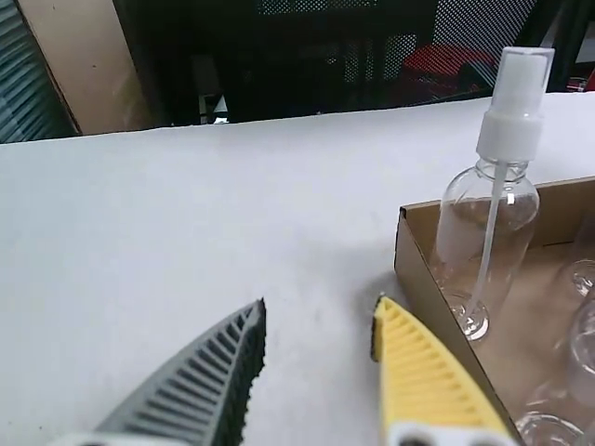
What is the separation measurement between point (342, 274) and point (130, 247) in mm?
168

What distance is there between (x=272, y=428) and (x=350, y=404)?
41mm

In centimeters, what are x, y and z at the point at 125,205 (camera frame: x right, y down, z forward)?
(-15.4, -1.7, 37.4)

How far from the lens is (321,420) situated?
0.696 feet

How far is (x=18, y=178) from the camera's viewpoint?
0.423 meters

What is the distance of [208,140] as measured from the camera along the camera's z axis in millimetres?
455

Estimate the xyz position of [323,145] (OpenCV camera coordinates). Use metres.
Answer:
(0.025, -0.080, 0.426)

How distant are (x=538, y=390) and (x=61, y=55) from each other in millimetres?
1237

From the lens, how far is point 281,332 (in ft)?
0.839

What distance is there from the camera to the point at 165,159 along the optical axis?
17.01 inches

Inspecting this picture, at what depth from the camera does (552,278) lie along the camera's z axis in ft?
0.897

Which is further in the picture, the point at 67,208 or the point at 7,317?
the point at 67,208

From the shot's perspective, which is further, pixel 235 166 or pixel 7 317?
pixel 235 166

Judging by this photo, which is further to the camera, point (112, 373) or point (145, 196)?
point (145, 196)

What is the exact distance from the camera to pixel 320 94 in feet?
2.281

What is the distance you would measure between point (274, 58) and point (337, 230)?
0.431 meters

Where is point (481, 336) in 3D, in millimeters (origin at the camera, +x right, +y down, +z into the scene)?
(104, 64, 241)

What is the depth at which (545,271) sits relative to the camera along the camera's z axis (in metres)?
0.278

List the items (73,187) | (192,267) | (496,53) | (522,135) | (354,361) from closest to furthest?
(522,135)
(354,361)
(192,267)
(73,187)
(496,53)

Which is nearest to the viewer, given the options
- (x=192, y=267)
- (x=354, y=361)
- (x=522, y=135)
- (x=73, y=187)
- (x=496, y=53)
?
(x=522, y=135)

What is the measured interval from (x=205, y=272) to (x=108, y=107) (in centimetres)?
113.1

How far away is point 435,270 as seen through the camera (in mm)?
229

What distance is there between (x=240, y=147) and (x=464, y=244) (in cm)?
29.1
